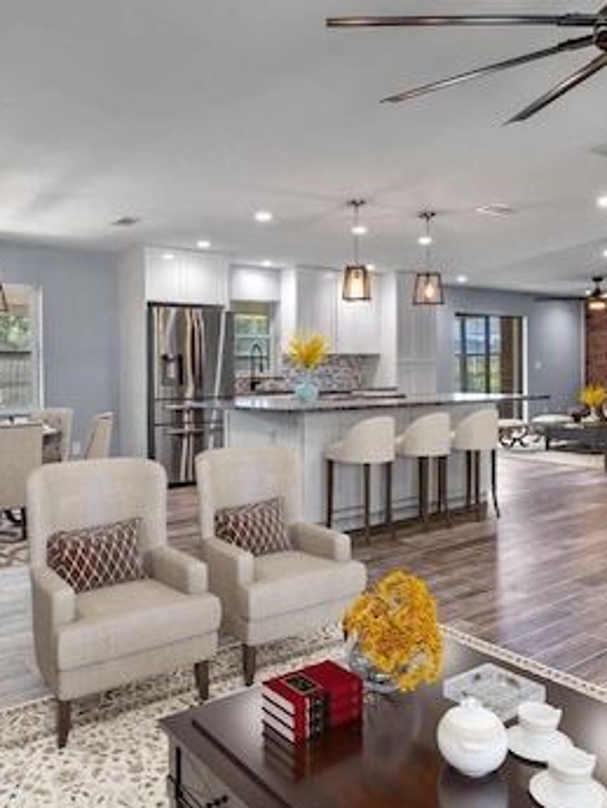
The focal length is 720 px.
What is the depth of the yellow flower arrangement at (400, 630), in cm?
181.9
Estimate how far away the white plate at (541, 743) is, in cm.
164.0
